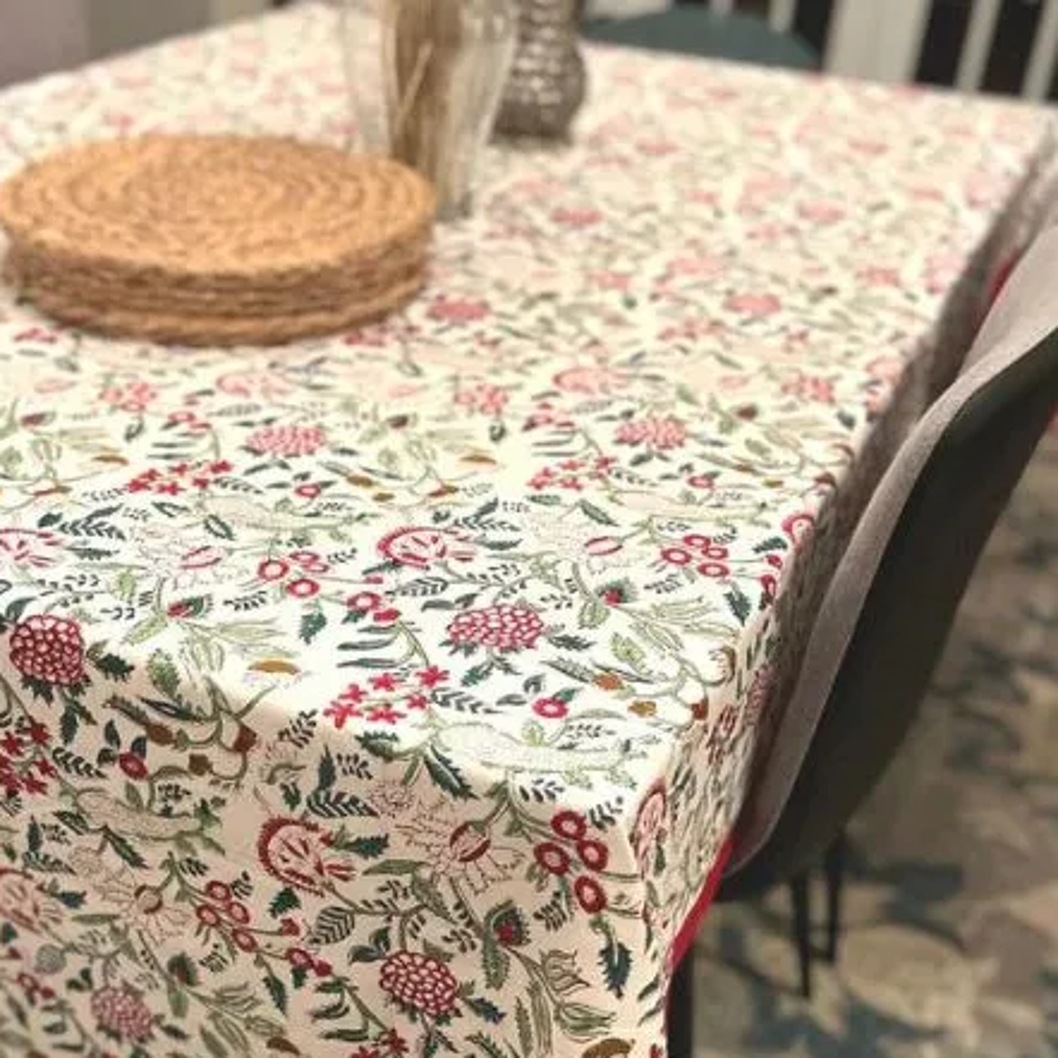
depth check: the woven jute placemat at [214, 235] vs the black metal chair leg at [803, 932], which is farther
A: the woven jute placemat
B: the black metal chair leg

B

how long is the woven jute placemat at [214, 235]
A: 0.33 m
B: 0.68 m
C: 0.16 m
D: 1.41 m

A

